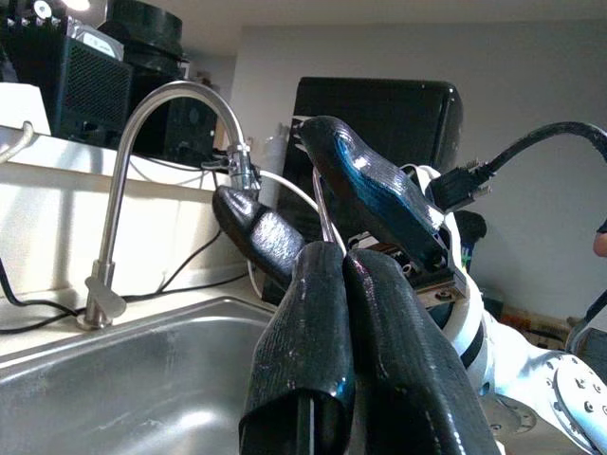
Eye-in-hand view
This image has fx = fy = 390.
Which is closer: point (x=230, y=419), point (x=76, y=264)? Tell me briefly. Point (x=76, y=264), I think.
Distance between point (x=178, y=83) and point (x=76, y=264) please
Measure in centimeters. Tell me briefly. Roughly 29.6 cm.
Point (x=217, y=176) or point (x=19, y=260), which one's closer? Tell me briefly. Point (x=19, y=260), by the look of it.
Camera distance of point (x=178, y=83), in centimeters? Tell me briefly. It's roughly 46.1 cm from the lens.
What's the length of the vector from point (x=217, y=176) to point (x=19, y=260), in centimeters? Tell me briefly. About 34.3 cm apart.
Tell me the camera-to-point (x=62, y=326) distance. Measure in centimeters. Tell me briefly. 49.6 cm, roughly.
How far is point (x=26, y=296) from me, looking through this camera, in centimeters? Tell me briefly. About 48.9 cm.
